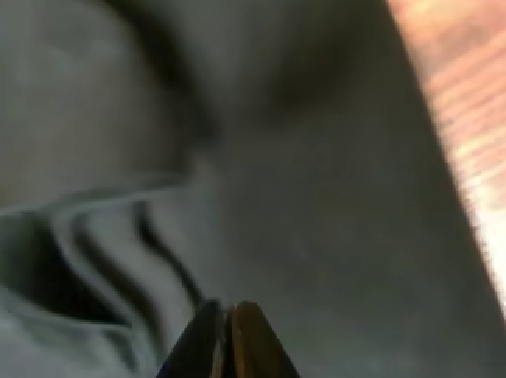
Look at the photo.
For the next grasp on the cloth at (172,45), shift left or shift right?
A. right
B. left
B. left

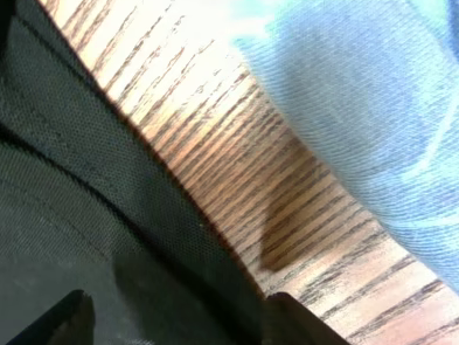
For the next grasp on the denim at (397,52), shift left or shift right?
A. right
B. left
A. right

